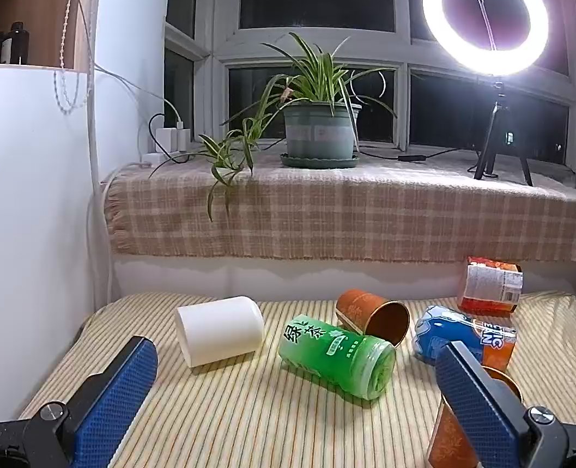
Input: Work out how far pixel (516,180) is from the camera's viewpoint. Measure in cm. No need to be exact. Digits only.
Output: 56
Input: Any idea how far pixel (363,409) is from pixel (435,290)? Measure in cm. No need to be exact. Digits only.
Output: 30
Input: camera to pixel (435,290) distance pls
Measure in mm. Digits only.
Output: 535
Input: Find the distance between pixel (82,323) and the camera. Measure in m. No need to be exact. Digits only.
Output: 0.47
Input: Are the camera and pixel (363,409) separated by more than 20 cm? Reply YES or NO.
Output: YES
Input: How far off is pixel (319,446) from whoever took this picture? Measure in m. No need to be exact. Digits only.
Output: 0.26
